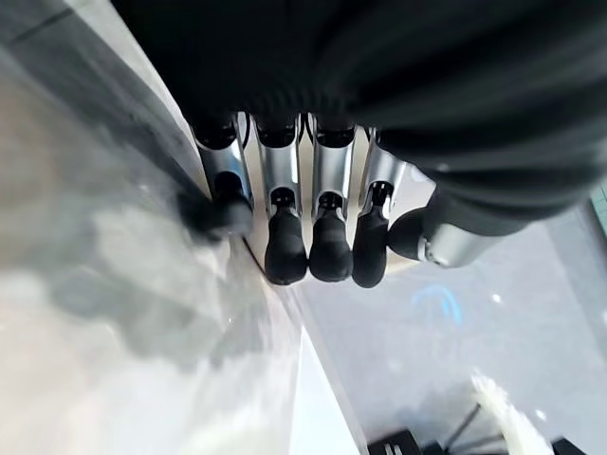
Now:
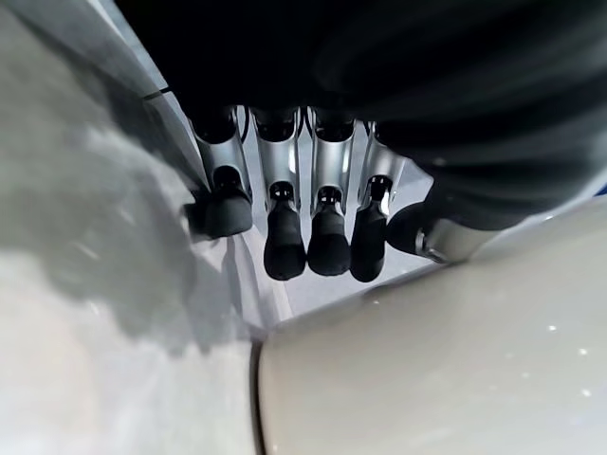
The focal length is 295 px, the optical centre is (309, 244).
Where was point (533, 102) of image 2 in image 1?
on the gripper
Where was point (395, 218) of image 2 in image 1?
on the gripper
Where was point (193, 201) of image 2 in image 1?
on the gripper
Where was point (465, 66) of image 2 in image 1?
on the gripper
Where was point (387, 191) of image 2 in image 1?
on the gripper
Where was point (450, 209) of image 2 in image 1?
on the gripper
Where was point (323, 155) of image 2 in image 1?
moved
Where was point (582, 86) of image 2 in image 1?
on the gripper
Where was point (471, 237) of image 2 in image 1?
on the gripper
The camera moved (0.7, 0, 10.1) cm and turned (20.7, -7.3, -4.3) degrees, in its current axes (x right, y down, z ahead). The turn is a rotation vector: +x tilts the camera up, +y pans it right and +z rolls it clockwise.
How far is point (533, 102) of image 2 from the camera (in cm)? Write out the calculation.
In image 1: it moves with the camera, so can't triangulate
Depth by eye ≈ 4.8 cm
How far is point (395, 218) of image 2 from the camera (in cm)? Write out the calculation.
In image 1: it moves with the camera, so can't triangulate
Depth by eye ≈ 12.1 cm
